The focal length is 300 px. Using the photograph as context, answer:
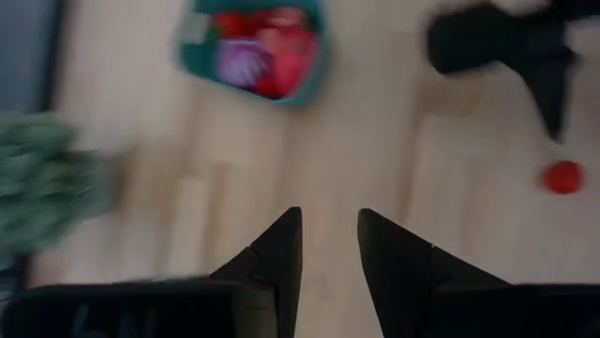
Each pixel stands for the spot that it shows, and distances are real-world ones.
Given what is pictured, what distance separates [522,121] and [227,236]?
1.048ft

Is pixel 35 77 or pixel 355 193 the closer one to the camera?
pixel 355 193

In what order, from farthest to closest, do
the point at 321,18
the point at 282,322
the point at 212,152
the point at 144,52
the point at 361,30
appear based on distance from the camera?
the point at 144,52, the point at 212,152, the point at 361,30, the point at 321,18, the point at 282,322

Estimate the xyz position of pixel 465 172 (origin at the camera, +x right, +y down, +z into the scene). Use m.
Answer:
(0.152, 0.000, 0.281)

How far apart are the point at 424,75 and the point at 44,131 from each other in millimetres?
396

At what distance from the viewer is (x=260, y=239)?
79 millimetres

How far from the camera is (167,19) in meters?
0.40

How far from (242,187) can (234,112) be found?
8.9 cm

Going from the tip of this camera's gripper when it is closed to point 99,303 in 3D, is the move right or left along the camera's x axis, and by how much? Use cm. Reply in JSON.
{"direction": "left", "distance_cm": 3.4}

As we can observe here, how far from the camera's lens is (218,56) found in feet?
1.06

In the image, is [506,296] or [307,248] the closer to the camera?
[506,296]

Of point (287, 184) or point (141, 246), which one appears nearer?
point (287, 184)

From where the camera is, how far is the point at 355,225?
0.31 meters

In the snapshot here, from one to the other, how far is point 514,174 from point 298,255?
263 mm

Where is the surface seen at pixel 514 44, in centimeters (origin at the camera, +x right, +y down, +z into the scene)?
(12.5, -7.5, 17.6)

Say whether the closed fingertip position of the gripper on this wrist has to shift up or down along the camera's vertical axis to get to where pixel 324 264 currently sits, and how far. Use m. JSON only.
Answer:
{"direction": "down", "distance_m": 0.077}

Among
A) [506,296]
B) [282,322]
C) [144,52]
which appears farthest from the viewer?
[144,52]

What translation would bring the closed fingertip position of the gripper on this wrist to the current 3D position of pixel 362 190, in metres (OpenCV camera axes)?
(0.051, -0.001, 0.198)

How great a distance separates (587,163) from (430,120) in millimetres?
130

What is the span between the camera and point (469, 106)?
11.09 inches

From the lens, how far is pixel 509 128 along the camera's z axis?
0.27 m

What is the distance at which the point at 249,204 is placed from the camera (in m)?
0.35

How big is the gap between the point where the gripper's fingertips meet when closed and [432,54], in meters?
0.14

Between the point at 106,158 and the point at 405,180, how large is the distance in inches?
15.41

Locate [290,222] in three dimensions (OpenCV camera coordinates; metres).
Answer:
(-0.004, 0.015, 0.092)

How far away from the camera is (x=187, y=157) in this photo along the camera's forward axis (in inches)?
14.75

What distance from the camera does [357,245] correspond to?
307 millimetres
